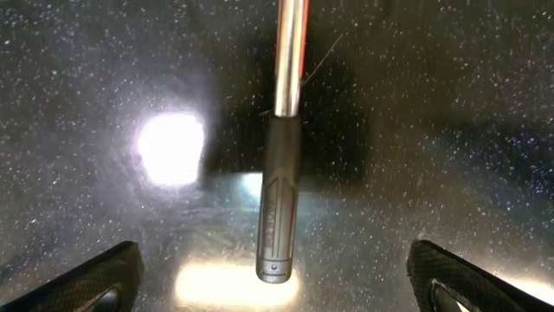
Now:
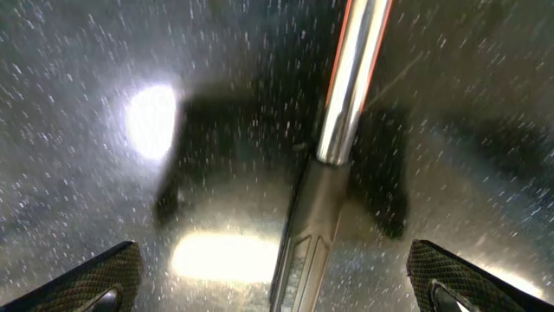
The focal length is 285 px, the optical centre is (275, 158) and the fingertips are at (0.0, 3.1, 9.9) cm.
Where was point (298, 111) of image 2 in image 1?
[259, 86]
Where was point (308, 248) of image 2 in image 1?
[277, 190]
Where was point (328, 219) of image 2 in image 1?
[290, 165]
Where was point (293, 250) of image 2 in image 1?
[266, 193]
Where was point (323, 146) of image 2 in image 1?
[277, 105]
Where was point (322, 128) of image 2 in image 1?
[275, 92]
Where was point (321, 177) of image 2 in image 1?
[278, 128]
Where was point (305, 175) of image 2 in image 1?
[269, 131]
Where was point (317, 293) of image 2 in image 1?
[291, 234]
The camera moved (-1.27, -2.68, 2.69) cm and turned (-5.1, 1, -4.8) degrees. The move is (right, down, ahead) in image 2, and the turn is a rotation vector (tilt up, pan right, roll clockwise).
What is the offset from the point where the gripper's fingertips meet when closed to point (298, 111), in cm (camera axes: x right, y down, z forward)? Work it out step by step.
Match in image 1: (259, 86)
Lens distortion: small
With the camera's turn undone = (259, 86) rotated by (5.1, -1, 4.8) degrees = (261, 57)
Shift in y = 57 - 111 = -54 px
Pixels from centre = 57 - 158 = -101 px
Depth = (focal length × move down - pixels from centre × move ahead) / shift = (285 × (-2.68) - (-101) × 2.69) / (-54) = (-763.8 - (-271.69)) / (-54) = -492.11 / (-54) = 9.1 cm
Right of the camera = (x - centre x) × depth / focal length = (298 - 275) × 9.1 / 285 = 0.7 cm
Down from the camera = (y - centre y) × depth / focal length = (111 - 158) × 9.1 / 285 = -1.5 cm
From the fingertips = (right, down, depth) - fingertips = (0.7, -1.5, 9.1) - (0.0, 3.1, 9.9) = (0.7, -4.6, -0.8) cm
Between the fingers? no
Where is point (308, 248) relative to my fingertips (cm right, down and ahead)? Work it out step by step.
Match in image 1: (277, 190)
Lens distortion: small
With the camera's turn undone = (277, 190) rotated by (5.1, -1, 4.8) degrees = (270, 164)
Shift in y = 164 - 248 = -84 px
Pixels from centre = 164 - 158 = 6 px
Depth = (focal length × move down - pixels from centre × move ahead) / shift = (285 × (-2.68) - 6 × 2.69) / (-84) = (-763.8 - 16.14) / (-84) = -779.94 / (-84) = 9.3 cm
Right of the camera = (x - centre x) × depth / focal length = (308 - 275) × 9.3 / 285 = 1.1 cm
Down from the camera = (y - centre y) × depth / focal length = (248 - 158) × 9.3 / 285 = 2.9 cm
From the fingertips = (right, down, depth) - fingertips = (1.1, 2.9, 9.3) - (0.0, 3.1, 9.9) = (1.1, -0.2, -0.6) cm
Between the fingers? yes
